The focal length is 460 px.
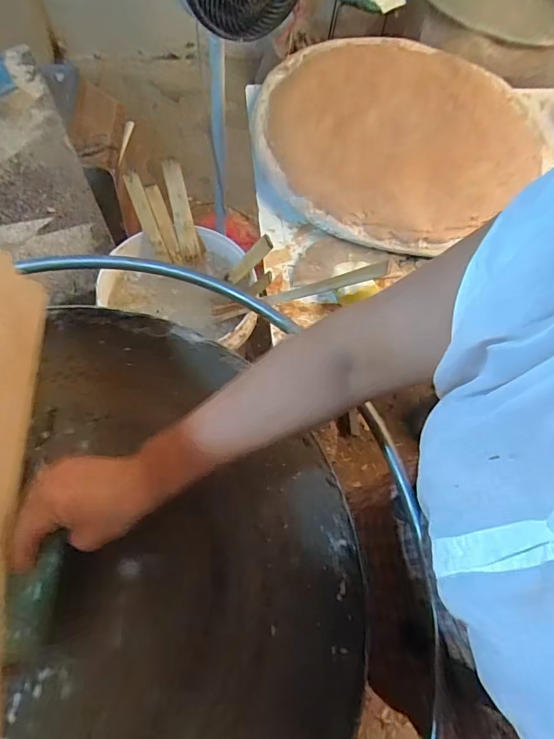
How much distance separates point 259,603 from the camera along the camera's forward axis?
0.459m

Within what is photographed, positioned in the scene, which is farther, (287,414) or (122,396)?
(122,396)

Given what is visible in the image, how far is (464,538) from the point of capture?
0.318 m

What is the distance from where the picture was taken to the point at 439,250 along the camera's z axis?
0.881 metres

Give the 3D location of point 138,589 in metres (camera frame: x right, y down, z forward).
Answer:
(-0.135, 0.212, 0.451)

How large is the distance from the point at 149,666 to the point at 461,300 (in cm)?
40.8

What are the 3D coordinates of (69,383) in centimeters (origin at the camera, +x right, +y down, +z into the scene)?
(-24.0, 1.5, 52.7)

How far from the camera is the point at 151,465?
388mm

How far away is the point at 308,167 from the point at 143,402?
0.630 meters

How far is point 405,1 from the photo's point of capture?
5.589ft

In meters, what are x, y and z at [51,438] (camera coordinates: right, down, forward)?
(-0.246, 0.074, 0.498)

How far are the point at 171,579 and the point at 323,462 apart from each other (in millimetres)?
196

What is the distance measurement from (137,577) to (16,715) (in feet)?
0.445

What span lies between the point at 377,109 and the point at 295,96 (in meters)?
0.189

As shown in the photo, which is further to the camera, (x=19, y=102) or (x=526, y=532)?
(x=19, y=102)

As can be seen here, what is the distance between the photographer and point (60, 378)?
0.529 meters

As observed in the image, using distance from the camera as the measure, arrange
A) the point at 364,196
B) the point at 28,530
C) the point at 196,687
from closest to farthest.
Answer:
the point at 28,530 < the point at 196,687 < the point at 364,196

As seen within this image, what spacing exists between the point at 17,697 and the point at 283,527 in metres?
0.274

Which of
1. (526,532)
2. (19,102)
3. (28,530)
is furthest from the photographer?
(19,102)

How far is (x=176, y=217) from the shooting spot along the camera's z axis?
0.854 meters

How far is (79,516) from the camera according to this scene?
37.5 cm

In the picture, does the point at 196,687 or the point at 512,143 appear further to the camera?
the point at 512,143

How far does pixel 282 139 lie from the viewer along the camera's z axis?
0.942 m
